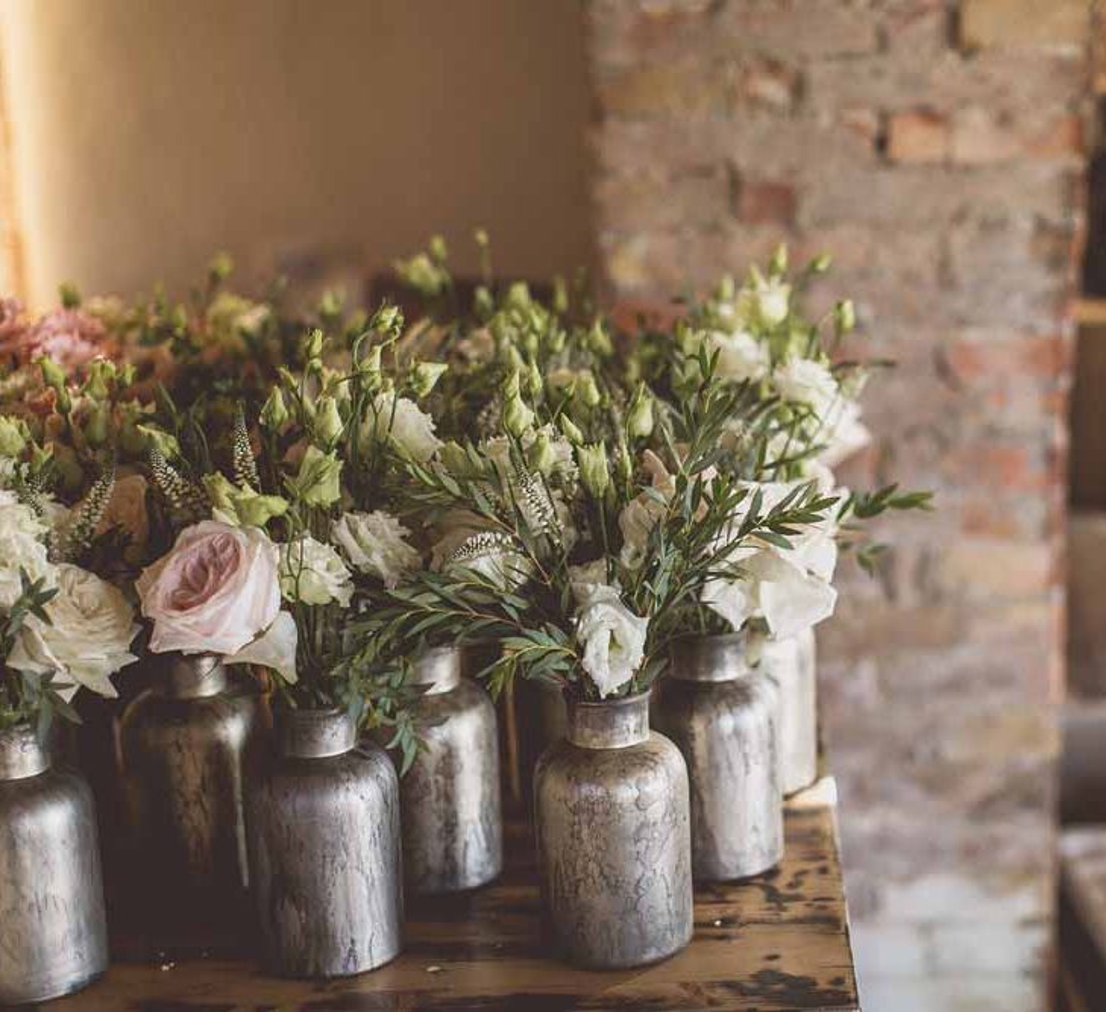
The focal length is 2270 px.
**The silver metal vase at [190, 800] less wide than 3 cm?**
no

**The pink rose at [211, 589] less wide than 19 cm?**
yes

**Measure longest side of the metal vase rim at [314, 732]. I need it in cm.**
4.8 cm

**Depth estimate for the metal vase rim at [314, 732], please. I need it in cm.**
137.7 cm

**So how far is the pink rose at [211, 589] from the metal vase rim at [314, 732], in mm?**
125 mm

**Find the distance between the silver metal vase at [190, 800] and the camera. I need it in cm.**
147.8 cm

